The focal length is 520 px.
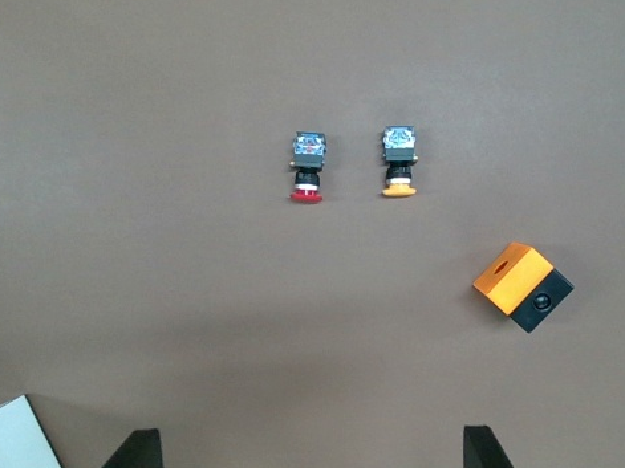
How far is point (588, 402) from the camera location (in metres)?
0.610

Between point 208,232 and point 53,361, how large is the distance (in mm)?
265

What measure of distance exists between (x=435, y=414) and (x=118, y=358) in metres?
0.408

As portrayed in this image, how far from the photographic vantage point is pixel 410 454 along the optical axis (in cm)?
63.7

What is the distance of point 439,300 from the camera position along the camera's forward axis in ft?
2.029

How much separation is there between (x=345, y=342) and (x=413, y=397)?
0.110 metres

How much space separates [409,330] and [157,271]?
32.1cm

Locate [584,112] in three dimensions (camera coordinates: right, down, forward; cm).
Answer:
(31.9, -14.3, 58.4)

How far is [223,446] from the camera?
0.660 metres

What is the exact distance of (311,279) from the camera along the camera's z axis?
0.632 m

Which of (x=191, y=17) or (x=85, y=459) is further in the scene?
(x=85, y=459)

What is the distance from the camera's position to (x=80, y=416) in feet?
2.214

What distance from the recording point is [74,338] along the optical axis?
2.188ft

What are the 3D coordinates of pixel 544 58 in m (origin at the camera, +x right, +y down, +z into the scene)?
(0.270, -0.204, 0.584)

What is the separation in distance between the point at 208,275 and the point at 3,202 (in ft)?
0.894

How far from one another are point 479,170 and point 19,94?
1.851ft

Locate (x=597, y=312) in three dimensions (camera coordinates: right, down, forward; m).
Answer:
(0.348, 0.096, 0.600)

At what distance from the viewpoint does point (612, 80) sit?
1.898 feet

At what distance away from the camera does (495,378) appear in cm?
61.9

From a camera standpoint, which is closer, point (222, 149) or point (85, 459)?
point (222, 149)
